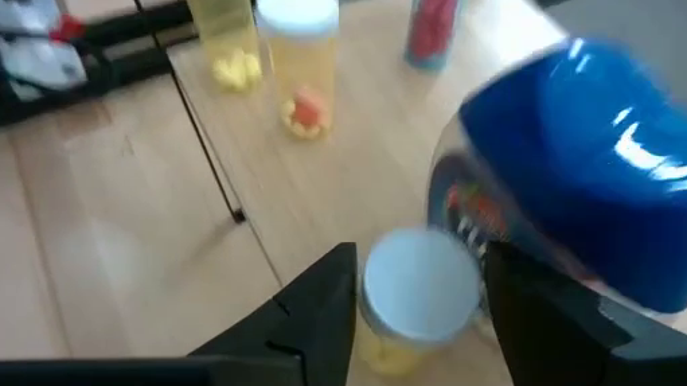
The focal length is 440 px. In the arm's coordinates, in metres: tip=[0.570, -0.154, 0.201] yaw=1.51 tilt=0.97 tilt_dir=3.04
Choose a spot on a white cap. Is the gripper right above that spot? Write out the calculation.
White cap: pixel (399, 268)
Spot straight below the gripper: (433, 266)
Offset right in the image ≈ -0.009 m
Offset up in the image ≈ -0.006 m
Image right, in the arm's axes = (cos(yaw), sin(yaw)) = (cos(1.51), sin(1.51)) = (0.061, 0.998)
Image up, in the arm's axes = (-sin(yaw), cos(yaw)) = (-0.998, 0.061)
Move = offset right × image right + offset up × image up = -0.009 × (0.061, 0.998) + (-0.006) × (-0.998, 0.061) = (0.005, -0.009) m
New position = tip + move = (0.570, -0.154) + (0.005, -0.009) = (0.575, -0.163) m
Length of the move = √(0.005² + (-0.009)²) = 0.010 m
Lined up (within 0.02 m)? 0.010 < 0.02, so yes
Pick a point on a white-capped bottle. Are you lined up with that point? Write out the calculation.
White-capped bottle: pixel (420, 293)
Spot straight below the gripper: (433, 266)
Offset right in the image ≈ -0.004 m
Offset up in the image ≈ -0.010 m
Image right, in the arm's axes = (cos(yaw), sin(yaw)) = (cos(1.51), sin(1.51)) = (0.061, 0.998)
Image up, in the arm's axes = (-sin(yaw), cos(yaw)) = (-0.998, 0.061)
Move = offset right × image right + offset up × image up = -0.004 × (0.061, 0.998) + (-0.010) × (-0.998, 0.061) = (0.010, -0.005) m
New position = tip + move = (0.570, -0.154) + (0.010, -0.005) = (0.580, -0.159) m
Length of the move = √(0.010² + (-0.005)²) = 0.011 m
Lined up (within 0.02 m)? 0.011 < 0.02, so yes
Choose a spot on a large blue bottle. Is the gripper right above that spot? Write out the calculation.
Large blue bottle: pixel (594, 207)
Spot straight below the gripper: (433, 266)
Offset right in the image ≈ 0.026 m
Offset up in the image ≈ -0.002 m
Image right, in the arm's axes = (cos(yaw), sin(yaw)) = (cos(1.51), sin(1.51)) = (0.061, 0.998)
Image up, in the arm's axes = (-sin(yaw), cos(yaw)) = (-0.998, 0.061)
Move = offset right × image right + offset up × image up = 0.026 × (0.061, 0.998) + (-0.002) × (-0.998, 0.061) = (0.004, 0.026) m
New position = tip + move = (0.570, -0.154) + (0.004, 0.026) = (0.574, -0.128) m
Length of the move = √(0.004² + 0.026²) = 0.026 m
Lined up (within 0.02 m)? 0.026 ≥ 0.02, so no
